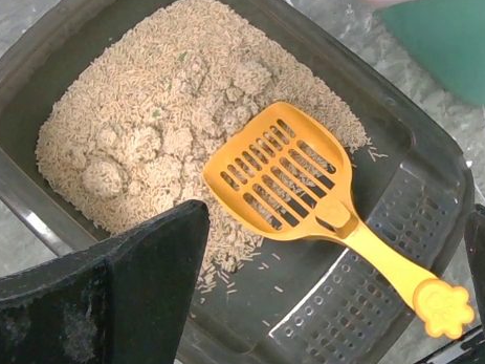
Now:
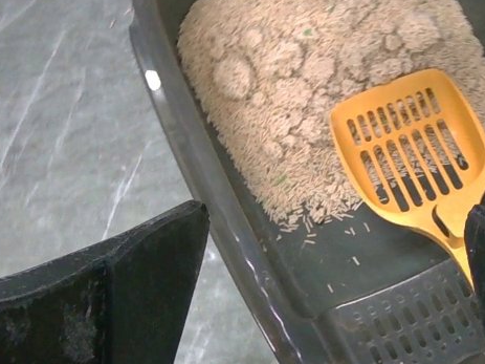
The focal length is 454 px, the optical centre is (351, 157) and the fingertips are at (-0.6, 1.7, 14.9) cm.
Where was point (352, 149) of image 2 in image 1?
[234, 196]
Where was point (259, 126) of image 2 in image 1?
[145, 211]
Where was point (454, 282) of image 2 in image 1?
[357, 266]
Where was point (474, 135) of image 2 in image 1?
[328, 142]
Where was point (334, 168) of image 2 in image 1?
[227, 218]
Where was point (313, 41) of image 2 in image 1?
[164, 119]
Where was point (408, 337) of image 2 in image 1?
[337, 328]
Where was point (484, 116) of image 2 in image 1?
[335, 124]
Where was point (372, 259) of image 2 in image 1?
[293, 281]
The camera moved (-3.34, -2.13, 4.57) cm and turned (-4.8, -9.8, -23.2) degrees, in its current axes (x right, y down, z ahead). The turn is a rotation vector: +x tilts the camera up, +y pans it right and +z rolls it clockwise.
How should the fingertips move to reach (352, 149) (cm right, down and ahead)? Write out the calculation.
Match in image 1: (234, 196)
Lens distortion: small
Without the rotation = (234, 196) rotated by (4.8, 9.8, 23.2) degrees = (314, 126)
Disparity in x = 314 − 352 = -38 px
Pixels from centre = 314 − 351 = -37 px
Depth = (focal length × move right − pixels from centre × move ahead) ÷ disparity = (454 × (-3.34) − (-37) × 4.57) ÷ (-38) = (-1516.36 − (-169.09)) ÷ (-38) = -1347.27 ÷ (-38) = 35.5 cm
Right of the camera = (x − centre x) × depth ÷ focal length = (352 − 351) × 35.5 ÷ 454 = 0.1 cm
Down from the camera = (y − centre y) × depth ÷ focal length = (149 − 157) × 35.5 ÷ 454 = -0.6 cm
Offset = (right, down, depth) − fingertips = (0.1, -0.6, 35.5) − (-0.6, 1.7, 14.9) = (0.7, -2.3, 20.6) cm
If I closed now, would that point be between the fingertips? no
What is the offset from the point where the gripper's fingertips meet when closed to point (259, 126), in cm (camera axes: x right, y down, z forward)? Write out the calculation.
Match in image 1: (145, 211)
Lens distortion: small, but the parallax is too slight for a reliable depth
Depth by eye ≈ 36.3 cm
Right of the camera = (x − centre x) × depth ÷ focal length = (259 − 351) × 36.3 ÷ 454 = -7.4 cm
Down from the camera = (y − centre y) × depth ÷ focal length = (126 − 157) × 36.3 ÷ 454 = -2.5 cm
Offset = (right, down, depth) − fingertips = (-7.4, -2.5, 36.3) − (-0.6, 1.7, 14.9) = (-6.8, -4.2, 21.4) cm
If I closed now, would that point be between the fingertips? no
